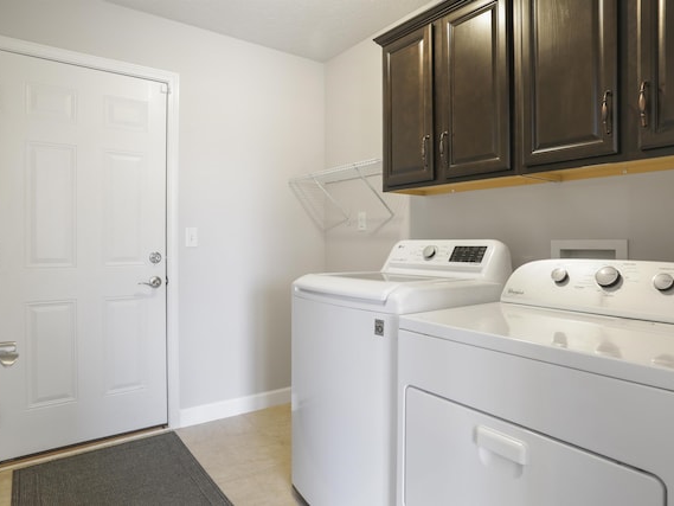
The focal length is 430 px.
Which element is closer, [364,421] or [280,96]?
[364,421]

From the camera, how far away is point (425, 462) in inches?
49.0

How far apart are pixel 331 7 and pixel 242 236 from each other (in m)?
1.46

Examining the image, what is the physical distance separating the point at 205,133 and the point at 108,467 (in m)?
1.91

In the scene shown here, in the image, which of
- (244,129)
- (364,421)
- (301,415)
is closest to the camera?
(364,421)

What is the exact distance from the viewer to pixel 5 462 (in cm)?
217

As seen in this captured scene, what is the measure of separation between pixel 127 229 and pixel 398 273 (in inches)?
60.7

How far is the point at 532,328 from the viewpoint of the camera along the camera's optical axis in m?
1.14

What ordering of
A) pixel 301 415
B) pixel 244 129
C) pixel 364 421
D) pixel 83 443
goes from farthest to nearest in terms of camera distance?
pixel 244 129
pixel 83 443
pixel 301 415
pixel 364 421

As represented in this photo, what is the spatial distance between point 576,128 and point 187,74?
2.20 metres

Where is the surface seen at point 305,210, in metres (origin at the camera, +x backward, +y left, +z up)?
(-3.13, 0.23, 0.31)

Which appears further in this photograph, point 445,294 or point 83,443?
point 83,443

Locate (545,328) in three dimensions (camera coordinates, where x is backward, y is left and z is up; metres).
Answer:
(-1.15, -0.56, -0.20)

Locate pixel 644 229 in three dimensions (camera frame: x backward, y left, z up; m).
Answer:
(-1.52, -1.09, 0.08)

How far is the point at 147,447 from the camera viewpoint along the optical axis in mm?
2347

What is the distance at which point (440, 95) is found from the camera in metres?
1.86

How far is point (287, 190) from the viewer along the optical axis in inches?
120

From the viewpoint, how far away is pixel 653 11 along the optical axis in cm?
120

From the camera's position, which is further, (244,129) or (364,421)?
(244,129)

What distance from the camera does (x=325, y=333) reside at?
5.39 ft

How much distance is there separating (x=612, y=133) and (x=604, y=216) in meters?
0.42

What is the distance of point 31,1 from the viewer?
7.18 feet

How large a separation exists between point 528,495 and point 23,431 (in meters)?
2.39
